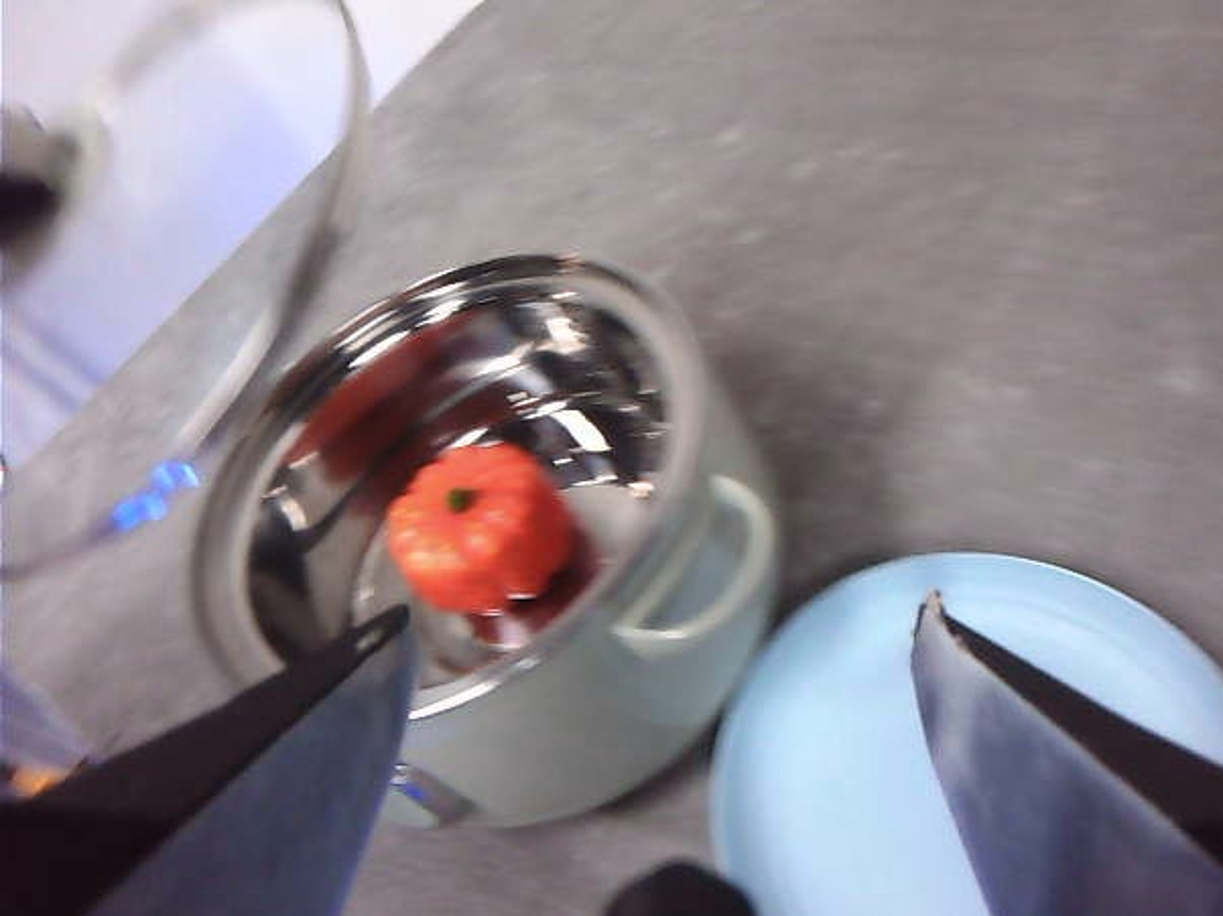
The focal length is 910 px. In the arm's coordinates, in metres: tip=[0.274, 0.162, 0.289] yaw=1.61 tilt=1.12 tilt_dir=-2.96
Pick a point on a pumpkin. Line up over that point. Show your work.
Pumpkin: at (478, 529)
Spot straight below the gripper: below the picture
Offset right in the picture ≈ -0.132 m
Offset up in the picture ≈ 0.164 m
Picture right, in the arm's axes = (cos(yaw), sin(yaw)) = (cos(1.61), sin(1.61)) = (-0.039, 0.999)
Picture up, in the arm's axes = (-sin(yaw), cos(yaw)) = (-0.999, -0.039)
Move = offset right · picture right + offset up · picture up = -0.132 · (-0.039, 0.999) + 0.164 · (-0.999, -0.039) = (-0.159, -0.138) m
Goal = tip + move = (0.274, 0.162) + (-0.159, -0.138) = (0.115, 0.024) m
Length of the move = √((-0.159)² + (-0.138)²) = 0.211 m
Lined up before the move (within 0.02 m)? 0.211 ≥ 0.02, so no
